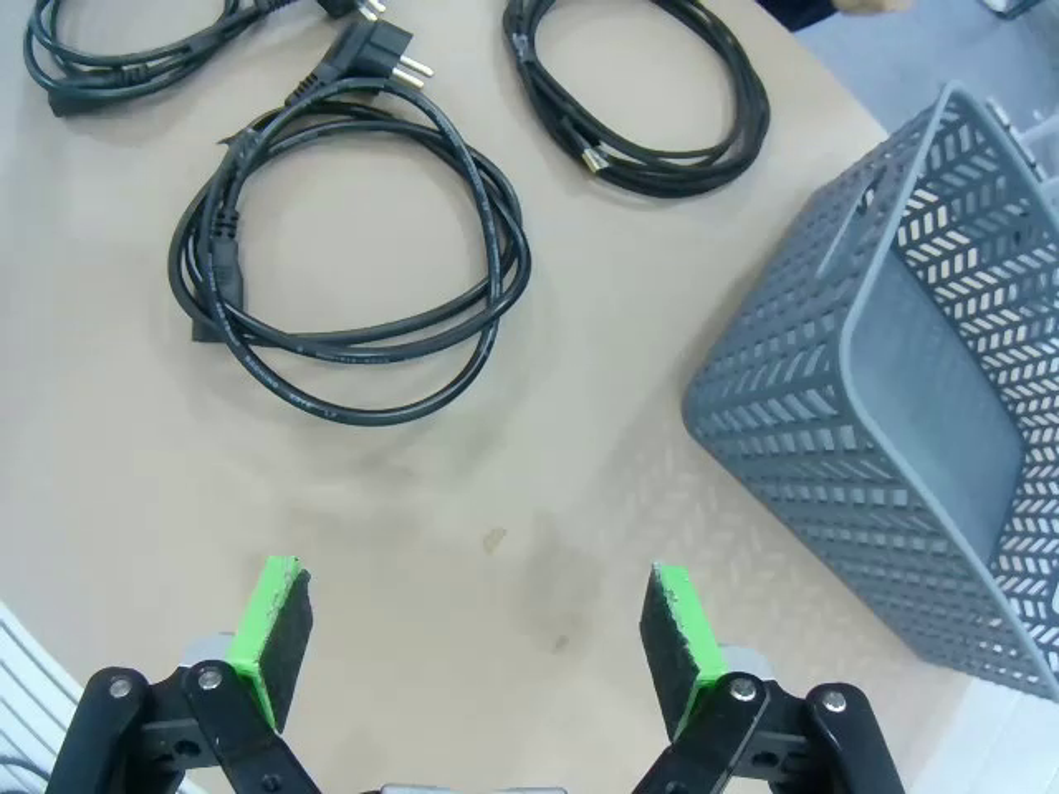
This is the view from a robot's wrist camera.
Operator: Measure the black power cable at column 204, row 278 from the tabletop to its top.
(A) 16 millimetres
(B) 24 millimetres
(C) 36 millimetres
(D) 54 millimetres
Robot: C
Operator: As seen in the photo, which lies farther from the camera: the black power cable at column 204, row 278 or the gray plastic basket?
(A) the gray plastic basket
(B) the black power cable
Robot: A
